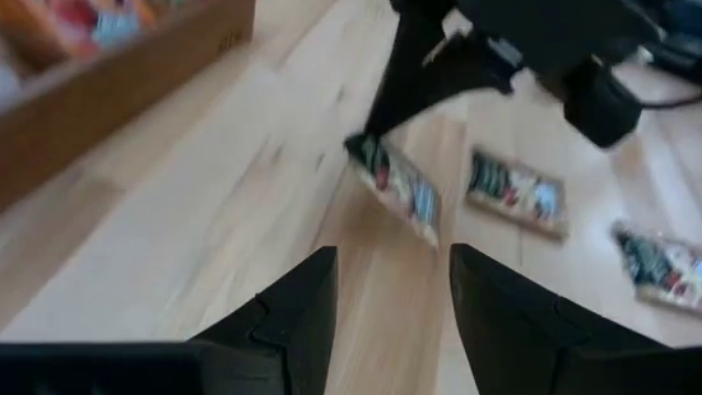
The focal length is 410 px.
Say the depth of pixel (418, 227). -> 8.3 in
Is pixel (505, 158) nearer the camera than pixel (630, 70), or is it the reverse? -> pixel (505, 158)
nearer the camera? pixel (13, 242) or pixel (649, 161) -> pixel (13, 242)
Pixel (223, 205) or pixel (468, 144), farther from camera? -> pixel (468, 144)
Not the pixel distance, the real one: how far is pixel (13, 242) from pixel (418, 227)? -> 7.3 in
